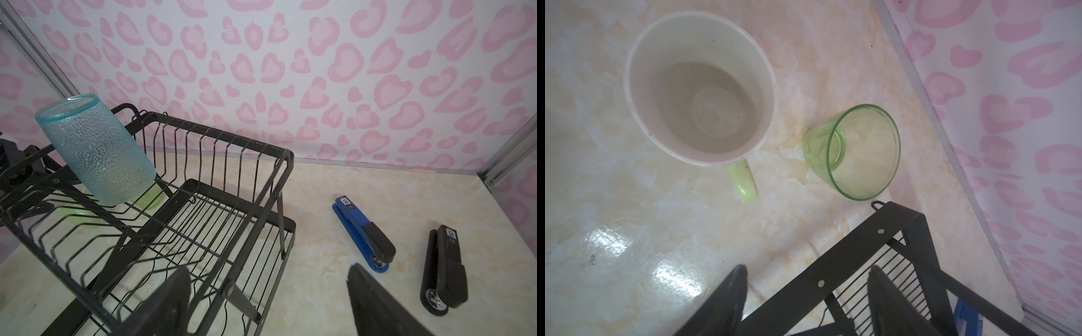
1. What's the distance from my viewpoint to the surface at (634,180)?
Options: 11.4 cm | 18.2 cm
18.2 cm
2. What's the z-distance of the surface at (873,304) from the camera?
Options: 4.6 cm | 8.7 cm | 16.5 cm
8.7 cm
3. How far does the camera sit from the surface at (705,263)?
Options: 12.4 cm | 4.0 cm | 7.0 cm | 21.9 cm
21.9 cm
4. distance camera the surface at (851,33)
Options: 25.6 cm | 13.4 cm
25.6 cm
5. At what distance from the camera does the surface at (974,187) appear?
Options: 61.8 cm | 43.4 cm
43.4 cm
